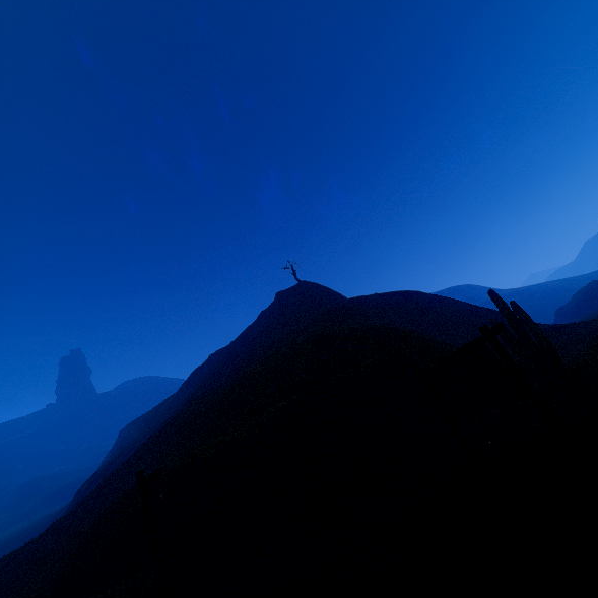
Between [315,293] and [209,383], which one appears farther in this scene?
[315,293]

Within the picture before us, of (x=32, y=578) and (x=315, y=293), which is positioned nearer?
(x=32, y=578)

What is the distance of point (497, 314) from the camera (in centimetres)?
3030

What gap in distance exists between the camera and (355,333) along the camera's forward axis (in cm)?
1709

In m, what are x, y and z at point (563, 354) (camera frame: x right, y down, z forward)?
(14.09, 2.99, 17.08)

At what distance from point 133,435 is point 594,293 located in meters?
94.5

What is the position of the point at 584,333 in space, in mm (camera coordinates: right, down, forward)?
(19370, 2373, 21766)

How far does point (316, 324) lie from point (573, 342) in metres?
17.2

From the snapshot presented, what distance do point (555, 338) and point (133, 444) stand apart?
5012 centimetres

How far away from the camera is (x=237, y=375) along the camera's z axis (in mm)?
27491

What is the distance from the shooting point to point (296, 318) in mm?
36603

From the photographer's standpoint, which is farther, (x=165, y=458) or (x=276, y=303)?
(x=276, y=303)

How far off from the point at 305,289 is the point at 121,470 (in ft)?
84.1

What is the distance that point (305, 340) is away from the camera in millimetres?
18106

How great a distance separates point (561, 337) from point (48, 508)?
336 ft

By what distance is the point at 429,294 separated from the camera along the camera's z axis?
113 feet

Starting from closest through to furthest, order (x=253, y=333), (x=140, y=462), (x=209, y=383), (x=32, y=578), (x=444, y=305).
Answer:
(x=32, y=578) < (x=140, y=462) < (x=444, y=305) < (x=209, y=383) < (x=253, y=333)

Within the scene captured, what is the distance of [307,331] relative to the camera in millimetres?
25262

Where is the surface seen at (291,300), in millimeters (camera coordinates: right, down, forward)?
(-910, 180, 41590)

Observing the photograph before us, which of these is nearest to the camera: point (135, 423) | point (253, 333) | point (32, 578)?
point (32, 578)

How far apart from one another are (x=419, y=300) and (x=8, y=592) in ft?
117

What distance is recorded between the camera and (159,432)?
24.9 metres

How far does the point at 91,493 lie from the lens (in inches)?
980
